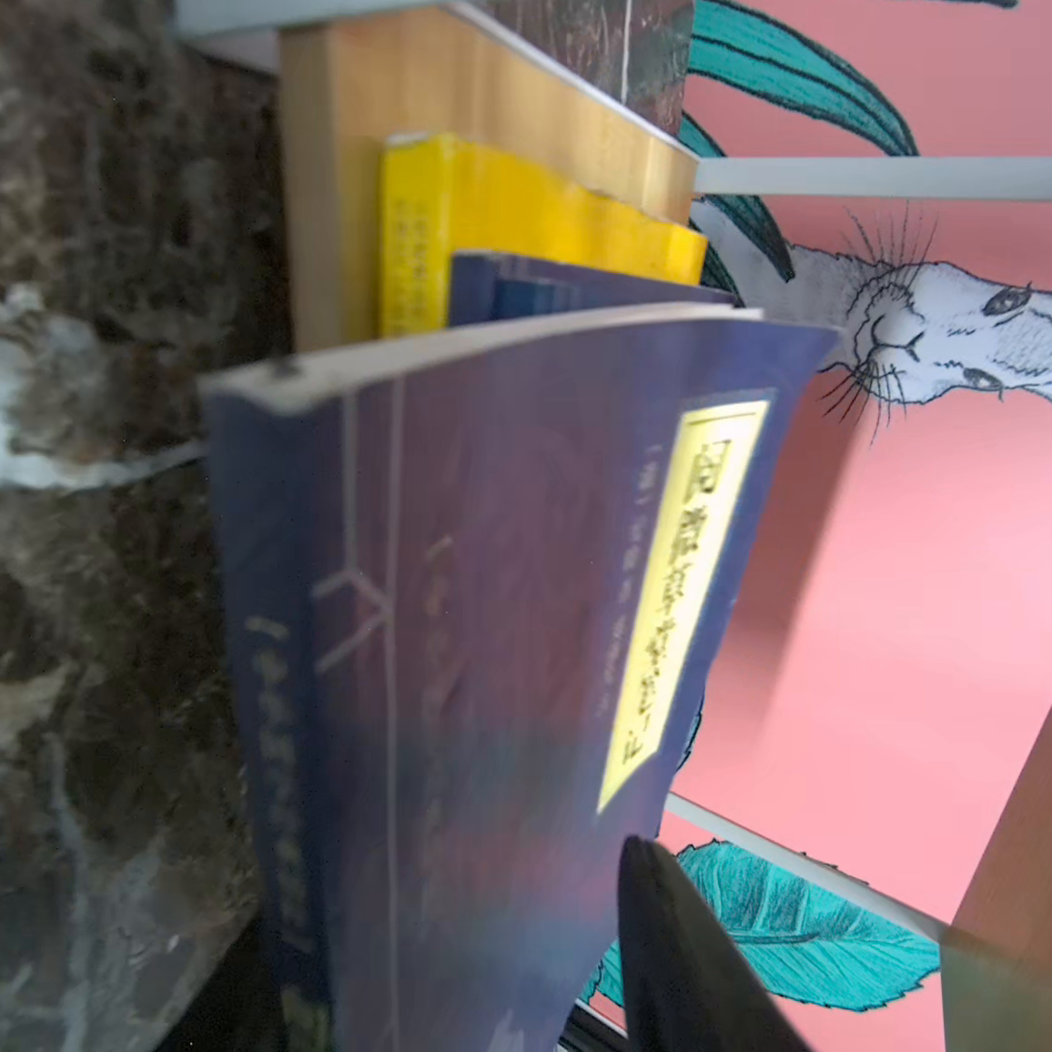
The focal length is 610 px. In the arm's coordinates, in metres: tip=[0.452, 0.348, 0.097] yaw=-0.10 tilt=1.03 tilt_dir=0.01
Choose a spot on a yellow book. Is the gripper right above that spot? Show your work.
Yellow book: at (465, 197)
Going straight down, the gripper lands at: (159, 706)
Offset right in the picture ≈ 0.035 m
Offset up in the picture ≈ 0.091 m
Picture right, in the arm's axes = (cos(yaw), sin(yaw)) = (cos(-0.10), sin(-0.10)) = (0.995, -0.100)
Picture up, in the arm's axes = (-sin(yaw), cos(yaw)) = (0.100, 0.995)
Move = offset right × picture right + offset up × picture up = 0.035 × (0.995, -0.100) + 0.091 × (0.100, 0.995) = (0.044, 0.087) m
Target = tip + move = (0.452, 0.348) + (0.044, 0.087) = (0.496, 0.435) m
Length of the move = √(0.044² + 0.087²) = 0.097 m
Lined up (within 0.02 m)? 0.097 ≥ 0.02, so no
